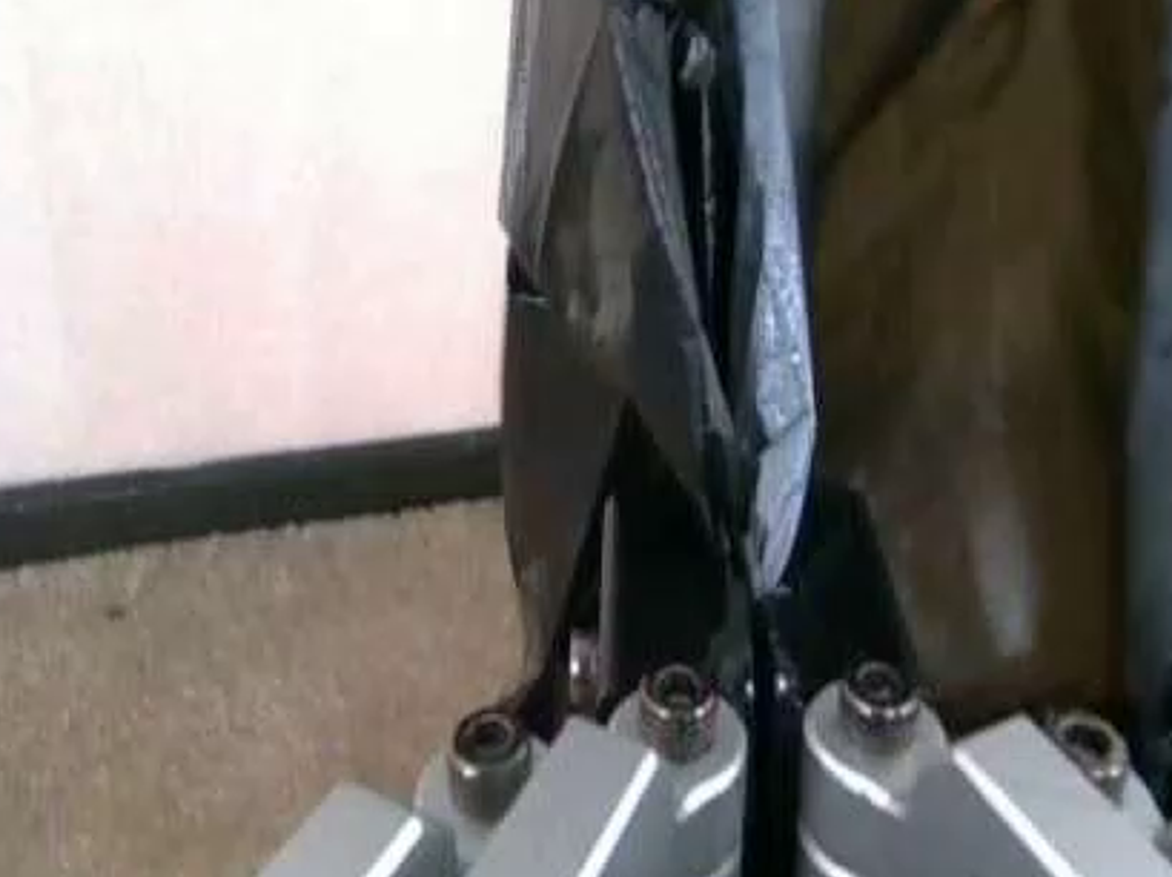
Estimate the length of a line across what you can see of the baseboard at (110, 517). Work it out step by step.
Real size: about 3.8 cm
Edge pixels: (104, 478), (115, 549)
Size in pixels = sqrt((115 - 104)^2 + (549 - 478)^2) = 72 px
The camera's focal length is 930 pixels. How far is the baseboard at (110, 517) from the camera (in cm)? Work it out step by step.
Depth = focal length * real size / size in pixels = 930 * 3.8 / 72 = 49.1 cm
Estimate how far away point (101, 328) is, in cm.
42.9
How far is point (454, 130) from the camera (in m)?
0.423
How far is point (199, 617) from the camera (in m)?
0.528
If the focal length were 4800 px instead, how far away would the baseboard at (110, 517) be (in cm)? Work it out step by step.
Depth = focal length * real size / size in pixels = 4800 * 3.8 / 72 = 253.3 cm
